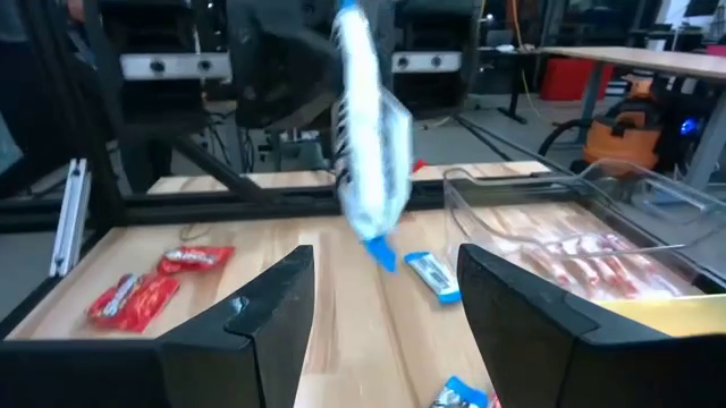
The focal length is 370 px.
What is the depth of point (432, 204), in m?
0.580
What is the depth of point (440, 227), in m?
0.530
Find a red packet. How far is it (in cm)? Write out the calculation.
Position in the image: (132, 302)
Edges: (107, 327), (159, 275)
Apparent size = √((159 − 107)² + (327 − 275)²) = 74 px
Real size ≈ 7.3 cm
Depth = focal length × real size / apparent size = 370 × 7.3 / 74 = 36.5 cm
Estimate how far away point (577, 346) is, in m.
0.058
